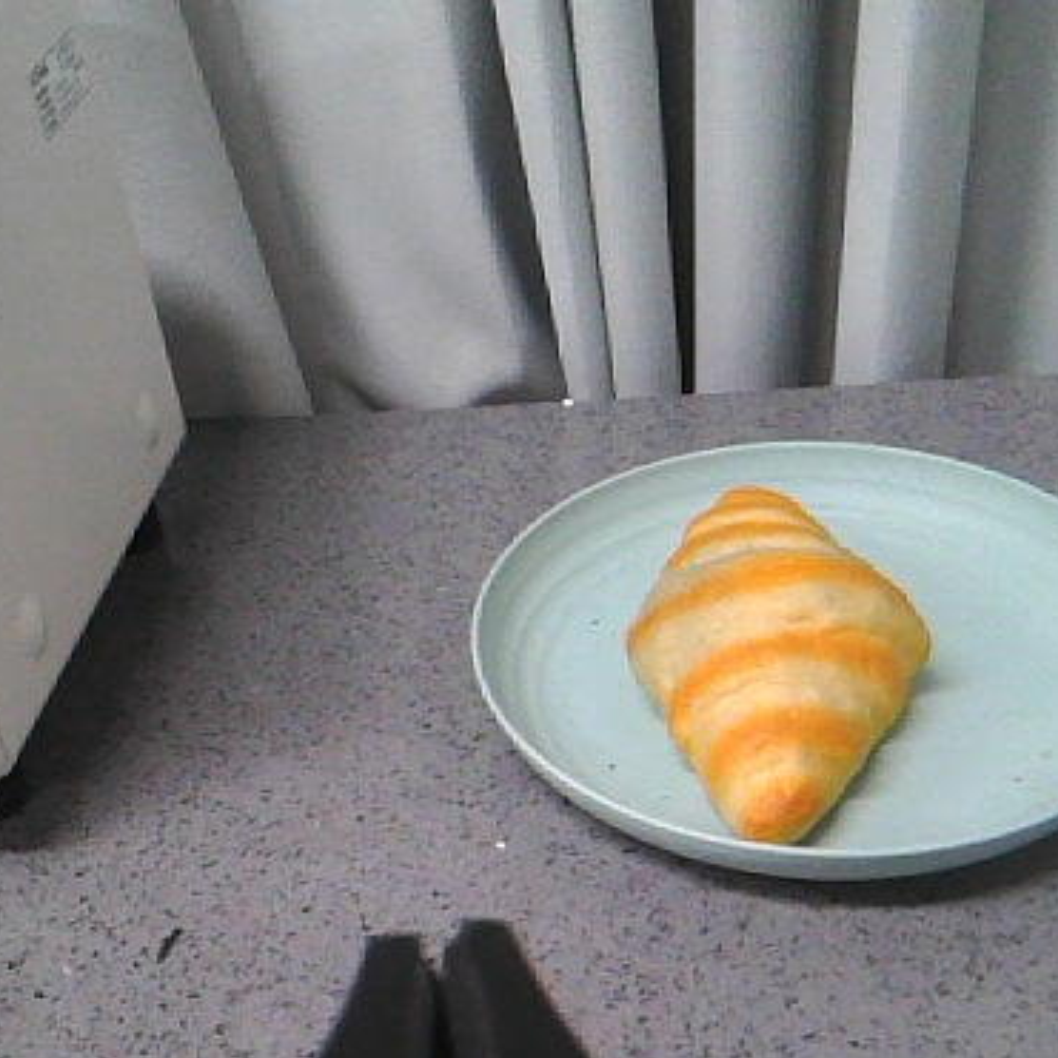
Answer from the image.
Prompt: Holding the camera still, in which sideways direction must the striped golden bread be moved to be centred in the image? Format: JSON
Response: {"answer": "left"}

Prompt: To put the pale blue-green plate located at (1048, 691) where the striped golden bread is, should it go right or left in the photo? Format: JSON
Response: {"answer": "left"}

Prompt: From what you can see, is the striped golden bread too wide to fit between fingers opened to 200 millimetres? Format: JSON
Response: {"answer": false}

